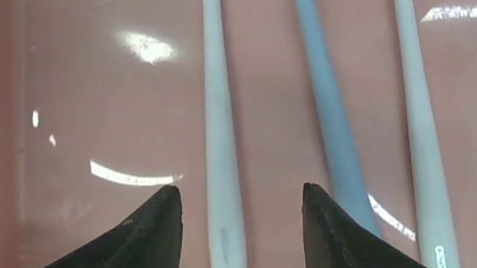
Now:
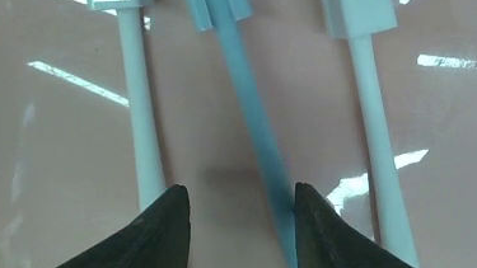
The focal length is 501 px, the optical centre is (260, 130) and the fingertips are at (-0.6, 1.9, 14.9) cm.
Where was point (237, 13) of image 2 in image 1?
out of view
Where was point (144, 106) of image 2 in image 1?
[215, 9]
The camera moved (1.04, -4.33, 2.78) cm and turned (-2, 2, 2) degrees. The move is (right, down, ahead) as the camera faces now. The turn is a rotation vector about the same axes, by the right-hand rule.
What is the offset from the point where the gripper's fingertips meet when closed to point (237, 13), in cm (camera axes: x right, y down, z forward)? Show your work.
Same point in image 1: out of view, so can't triangulate
Depth ≈ 13.1 cm
Right of the camera = (x - centre x) · depth / focal length = (237 - 260) · 13.1 / 501 = -0.6 cm
Down from the camera = (y - centre y) · depth / focal length = (13 - 130) · 13.1 / 501 = -3.1 cm
Offset = (right, down, depth) - fingertips = (-0.6, -3.1, 13.1) - (-0.6, 1.9, 14.9) = (0.0, -5.0, -1.8) cm
Is that point where the fingertips would close? no
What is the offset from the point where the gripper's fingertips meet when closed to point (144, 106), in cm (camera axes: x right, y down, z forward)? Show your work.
Same point in image 1: (215, 9)
Lens distortion: small
Without the rotation = (215, 9) rotated by (2, -2, -2) degrees = (192, -8)
Shift in y = -8 - 106 = -114 px
Pixels from centre = -8 - 130 = -138 px
Depth = (focal length · move down - pixels from centre · move ahead) / shift = (501 · (-4.33) - (-138) · 2.78) / (-114) = (-2169.33 - (-383.64)) / (-114) = -1785.69 / (-114) = 15.7 cm
Right of the camera = (x - centre x) · depth / focal length = (144 - 260) · 15.7 / 501 = -3.6 cm
Down from the camera = (y - centre y) · depth / focal length = (106 - 130) · 15.7 / 501 = -0.8 cm
Offset = (right, down, depth) - fingertips = (-3.6, -0.8, 15.7) - (-0.6, 1.9, 14.9) = (-3.0, -2.7, 0.8) cm
Is that point where the fingertips would close? no
